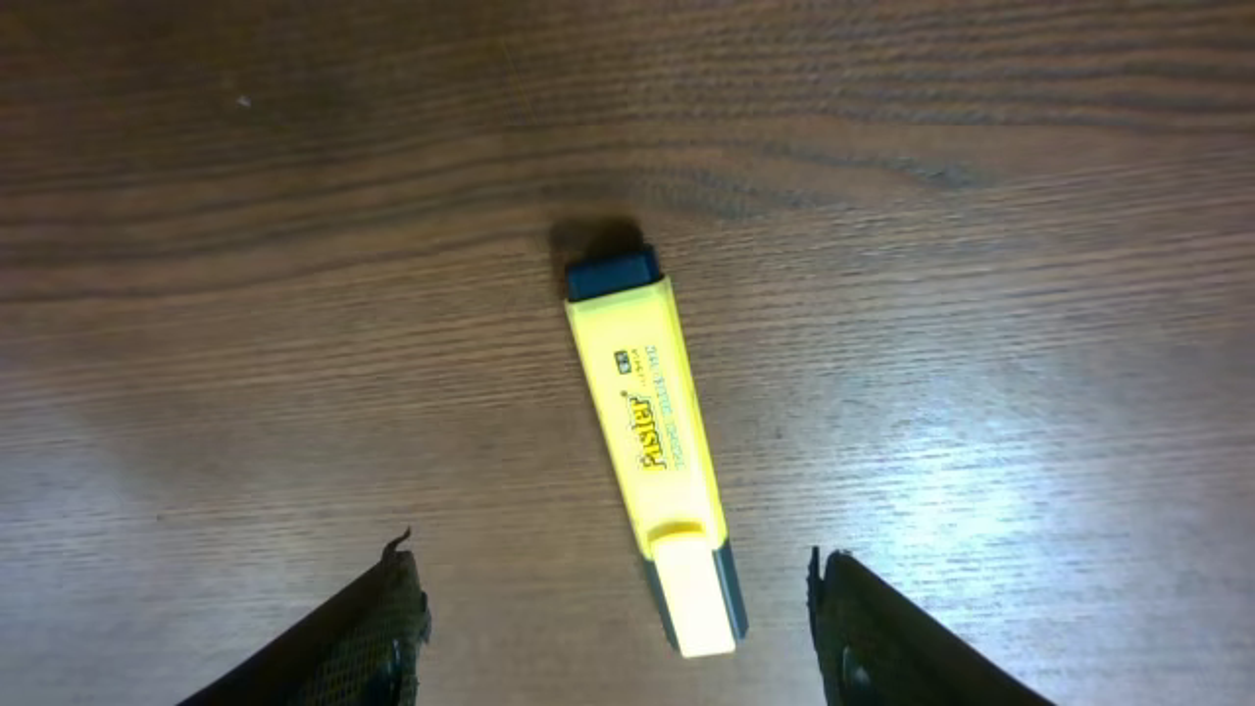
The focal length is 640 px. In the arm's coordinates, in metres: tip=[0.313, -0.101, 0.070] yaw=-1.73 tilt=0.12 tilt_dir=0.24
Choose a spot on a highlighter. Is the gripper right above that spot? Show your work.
Highlighter: pixel (652, 420)
Where the gripper would land: (635, 408)
Offset right in the picture ≈ 0.005 m
Offset up in the picture ≈ -0.003 m
Picture right, in the arm's axes = (cos(yaw), sin(yaw)) = (cos(-1.73), sin(-1.73)) = (-0.159, -0.987)
Picture up, in the arm's axes = (-sin(yaw), cos(yaw)) = (0.987, -0.159)
Move = offset right × picture right + offset up × picture up = 0.005 × (-0.159, -0.987) + (-0.003) × (0.987, -0.159) = (-0.004, -0.004) m
New position = tip + move = (0.313, -0.101) + (-0.004, -0.004) = (0.309, -0.105) m
Distance to move = √((-0.004)² + (-0.004)²) = 0.006 m
Lined up (within 0.02 m)? 0.006 < 0.02, so yes
